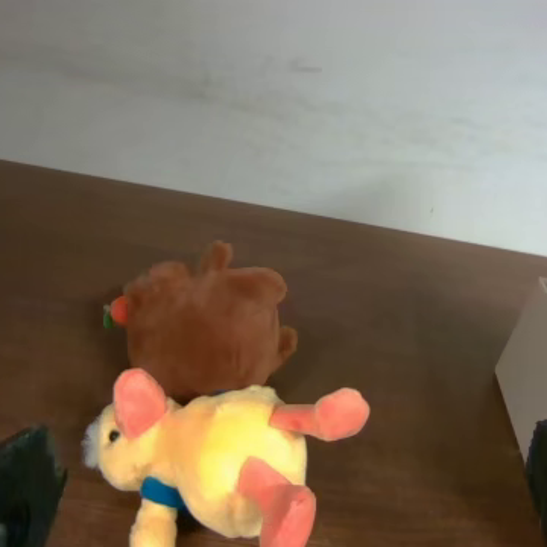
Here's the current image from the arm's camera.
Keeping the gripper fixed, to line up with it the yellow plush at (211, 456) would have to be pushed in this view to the right.
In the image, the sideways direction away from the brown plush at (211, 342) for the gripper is right.
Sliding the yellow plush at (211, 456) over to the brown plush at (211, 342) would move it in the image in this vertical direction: up.
